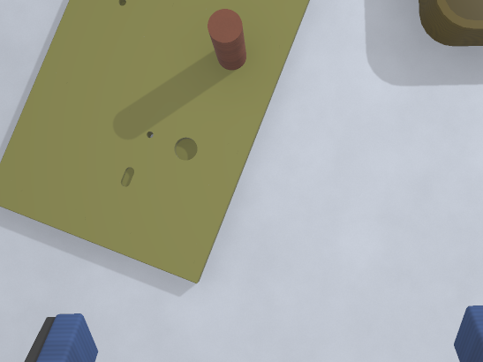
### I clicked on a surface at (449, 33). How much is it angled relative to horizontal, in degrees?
90°

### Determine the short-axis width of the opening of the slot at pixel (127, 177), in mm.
6 mm

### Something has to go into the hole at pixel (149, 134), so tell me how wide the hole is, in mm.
5 mm

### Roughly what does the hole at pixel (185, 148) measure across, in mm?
16 mm

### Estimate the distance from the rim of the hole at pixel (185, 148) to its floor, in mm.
6 mm

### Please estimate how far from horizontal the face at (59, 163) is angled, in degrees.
0°

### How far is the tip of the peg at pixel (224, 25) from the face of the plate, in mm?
52 mm

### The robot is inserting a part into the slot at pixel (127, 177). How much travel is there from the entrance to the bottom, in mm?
3 mm

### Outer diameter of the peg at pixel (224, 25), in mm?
20 mm

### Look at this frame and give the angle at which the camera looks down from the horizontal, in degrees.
85°

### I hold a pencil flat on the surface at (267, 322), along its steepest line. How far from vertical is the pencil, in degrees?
90°

